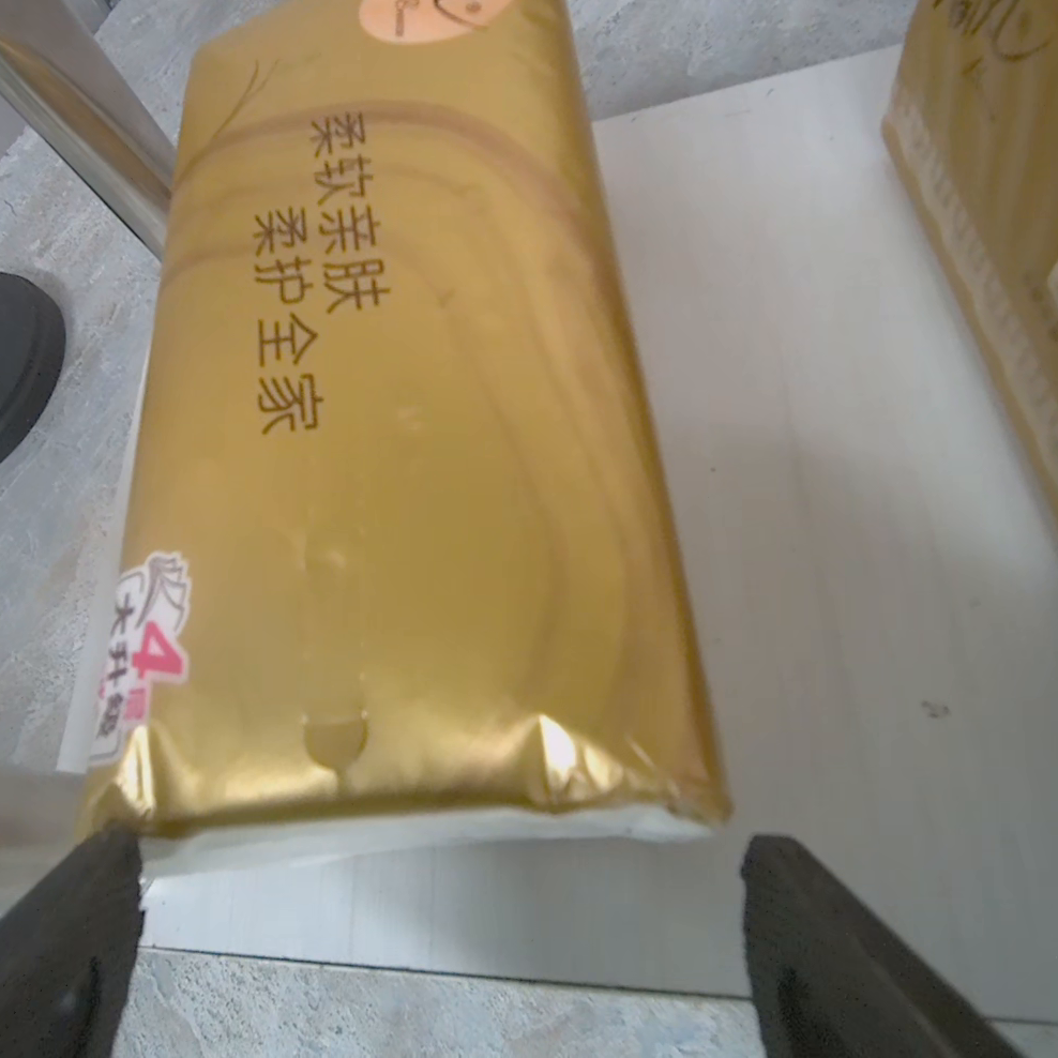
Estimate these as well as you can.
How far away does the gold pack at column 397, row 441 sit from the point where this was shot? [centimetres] 9.9
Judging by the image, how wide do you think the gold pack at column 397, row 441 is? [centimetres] 7.7
